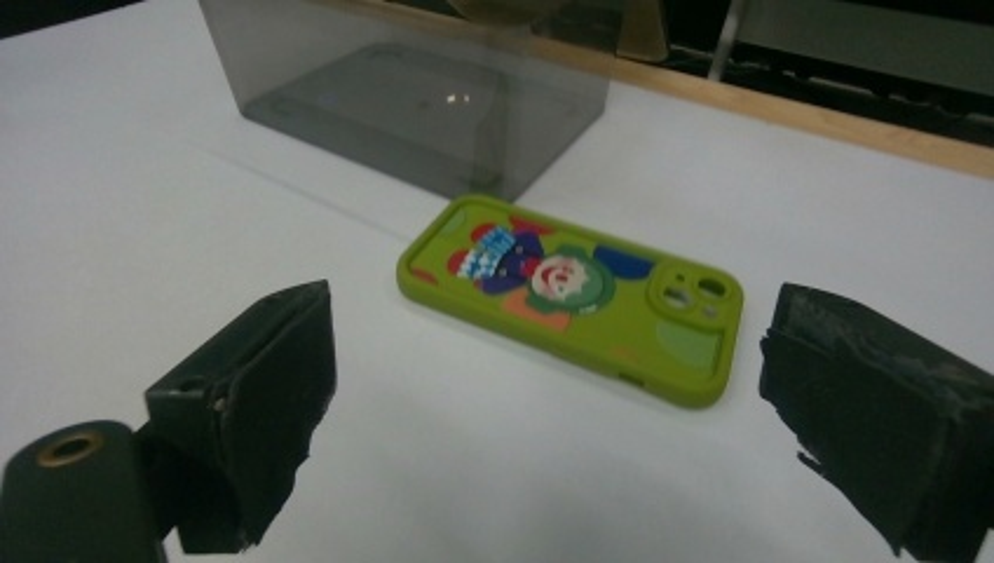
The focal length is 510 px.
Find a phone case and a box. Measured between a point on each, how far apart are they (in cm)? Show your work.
Phone case: at (629, 310), depth ≈ 22.3 cm
Box: at (453, 99), depth ≈ 24.8 cm
Gap across the image ≈ 12.9 cm
Depth gap = 24.8 - 22.3 = 2.5 cm
Distance = sqrt(gap across the image^2 + depth gap^2) = sqrt(12.9^2 + 2.5^2) = 13.1 cm
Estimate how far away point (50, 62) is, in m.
0.417
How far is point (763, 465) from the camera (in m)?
0.186
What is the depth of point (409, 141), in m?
0.282
